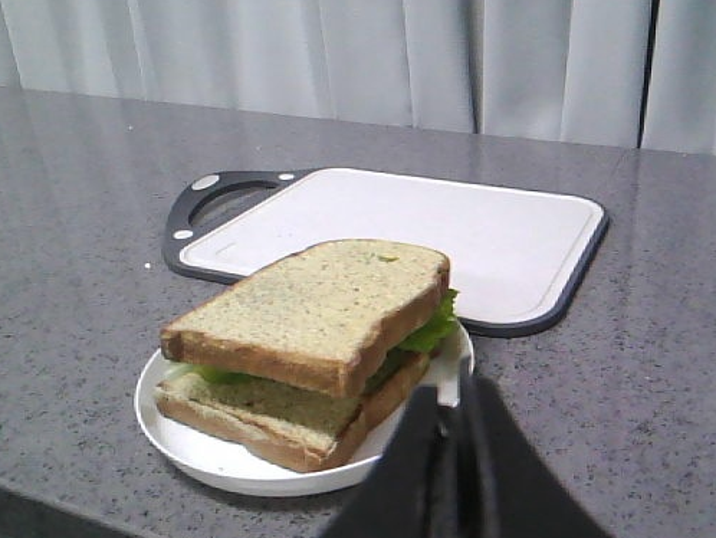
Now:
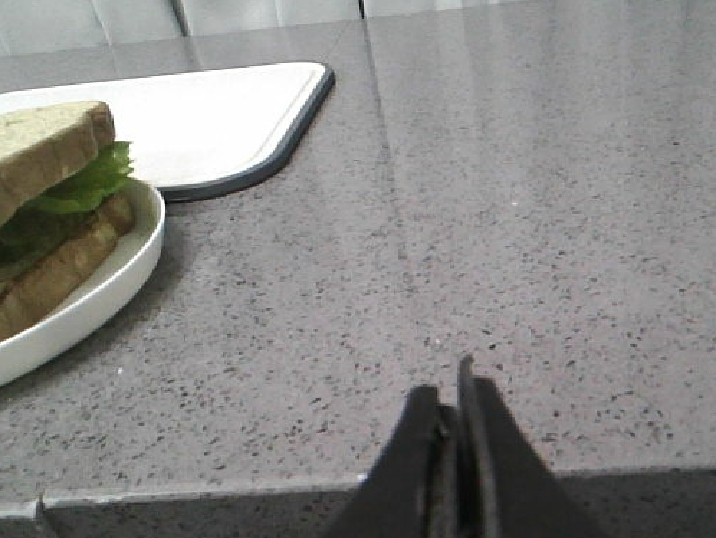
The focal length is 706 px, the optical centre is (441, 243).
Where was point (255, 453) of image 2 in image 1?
out of view
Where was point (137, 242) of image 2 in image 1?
[443, 370]
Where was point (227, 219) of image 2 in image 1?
[513, 366]
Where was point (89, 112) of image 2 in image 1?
[439, 270]
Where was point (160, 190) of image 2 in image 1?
[464, 325]
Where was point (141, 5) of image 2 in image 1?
[448, 101]
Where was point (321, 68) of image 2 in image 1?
[599, 210]
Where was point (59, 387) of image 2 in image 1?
hidden
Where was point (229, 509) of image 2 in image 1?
out of view
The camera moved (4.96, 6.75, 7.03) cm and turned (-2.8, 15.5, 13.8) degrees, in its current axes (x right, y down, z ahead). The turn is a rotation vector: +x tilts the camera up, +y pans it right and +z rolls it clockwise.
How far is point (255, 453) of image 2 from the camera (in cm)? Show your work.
Match in image 1: out of view, so can't triangulate
Estimated depth ≈ 21.5 cm
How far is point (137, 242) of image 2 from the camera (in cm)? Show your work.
Match in image 1: (443, 370)
Lens distortion: small
Corrected for the turn = (443, 370) rotated by (2.8, -15.5, -13.8) degrees = (277, 357)
Parallax in x = 277 − 137 = 140 px
Pixels from centre = 277 − 441 = -164 px
Depth = (focal length × move right − pixels from centre × move ahead) / parallax = (706 × 4.96 − (-164) × 7.03) / 140 = (3501.76 − (-1152.92)) / 140 = 4654.68 / 140 = 33.2 cm
